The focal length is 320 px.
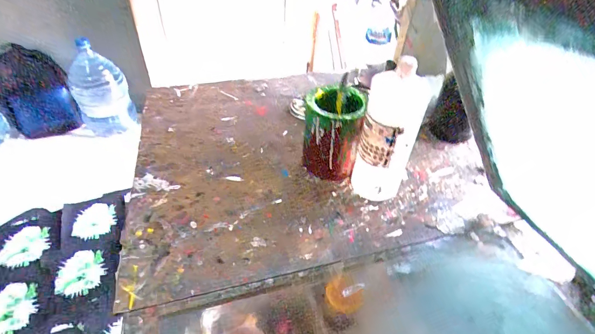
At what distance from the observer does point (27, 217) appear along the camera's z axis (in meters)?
1.307

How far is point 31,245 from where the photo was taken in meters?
1.167

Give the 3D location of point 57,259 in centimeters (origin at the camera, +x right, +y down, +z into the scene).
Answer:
(-83.7, 32.5, 112.8)

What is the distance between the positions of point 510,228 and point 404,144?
243 mm

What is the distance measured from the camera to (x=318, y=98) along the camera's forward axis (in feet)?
1.884

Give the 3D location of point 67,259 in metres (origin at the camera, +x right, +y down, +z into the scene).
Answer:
(-0.809, 0.327, 1.135)

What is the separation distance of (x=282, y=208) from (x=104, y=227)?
3.498ft

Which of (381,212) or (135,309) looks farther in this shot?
(381,212)

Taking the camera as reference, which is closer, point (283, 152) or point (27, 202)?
point (283, 152)

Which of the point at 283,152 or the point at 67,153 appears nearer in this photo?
the point at 283,152

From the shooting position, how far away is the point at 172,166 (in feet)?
1.992

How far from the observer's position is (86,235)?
1.263 meters

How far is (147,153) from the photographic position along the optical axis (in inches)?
24.99

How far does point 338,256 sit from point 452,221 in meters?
0.210

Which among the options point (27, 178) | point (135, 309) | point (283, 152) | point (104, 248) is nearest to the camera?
point (135, 309)

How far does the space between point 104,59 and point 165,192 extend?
129.8 cm

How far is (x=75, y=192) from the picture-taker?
1748mm

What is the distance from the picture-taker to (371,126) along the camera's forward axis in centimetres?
48.2

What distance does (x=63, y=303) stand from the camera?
104.8 centimetres

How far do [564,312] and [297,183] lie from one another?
1.379ft

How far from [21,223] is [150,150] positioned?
100.7 centimetres

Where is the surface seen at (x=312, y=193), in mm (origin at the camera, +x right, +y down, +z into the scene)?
(26, 46, 573)

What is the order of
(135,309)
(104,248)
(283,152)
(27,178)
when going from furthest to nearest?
(27,178), (104,248), (283,152), (135,309)
